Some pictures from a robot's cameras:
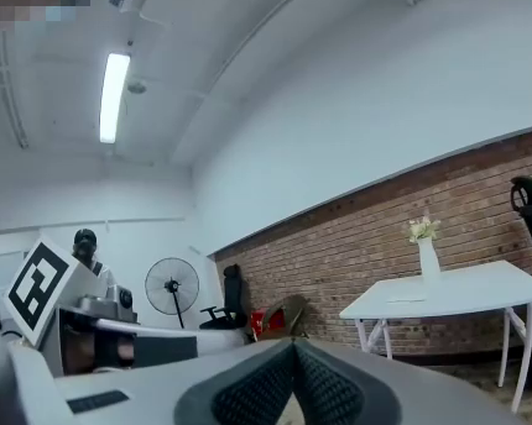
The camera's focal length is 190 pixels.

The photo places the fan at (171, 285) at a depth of two hundred forty-two centimetres.
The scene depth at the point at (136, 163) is three hundred seventeen centimetres.
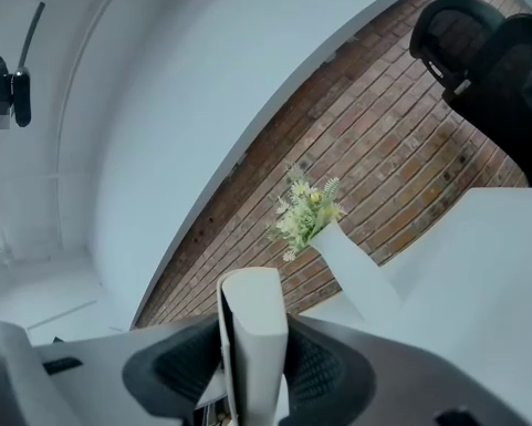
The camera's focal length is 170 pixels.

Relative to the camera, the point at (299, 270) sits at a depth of seventy-three centimetres.
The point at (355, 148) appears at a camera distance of sixty centimetres.
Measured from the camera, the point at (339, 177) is sixty-three centimetres away.
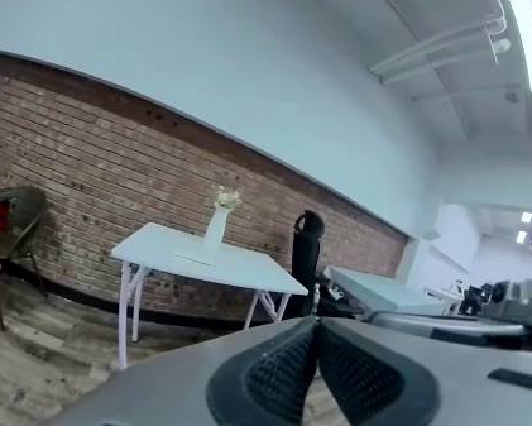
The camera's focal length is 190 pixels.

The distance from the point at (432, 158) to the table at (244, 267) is three hundred four centimetres.
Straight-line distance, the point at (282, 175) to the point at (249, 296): one hundred five centimetres.
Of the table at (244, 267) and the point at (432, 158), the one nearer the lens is the table at (244, 267).
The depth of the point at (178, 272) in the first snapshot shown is two hundred fifty-six centimetres.
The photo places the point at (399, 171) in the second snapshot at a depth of fifty-four centimetres.
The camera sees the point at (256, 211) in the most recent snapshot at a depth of one hundred fifty centimetres.
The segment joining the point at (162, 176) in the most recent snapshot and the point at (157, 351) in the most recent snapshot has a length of one hundred thirteen centimetres.
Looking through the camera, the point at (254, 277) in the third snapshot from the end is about two hundred thirty-four centimetres away.
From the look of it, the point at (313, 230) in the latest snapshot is one hundred nineteen centimetres from the camera.
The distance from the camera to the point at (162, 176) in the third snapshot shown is one hundred twenty-six centimetres.
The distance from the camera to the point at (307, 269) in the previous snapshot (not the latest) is seventy-one centimetres.
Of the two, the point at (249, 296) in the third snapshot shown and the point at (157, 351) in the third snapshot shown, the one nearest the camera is the point at (157, 351) in the third snapshot shown.
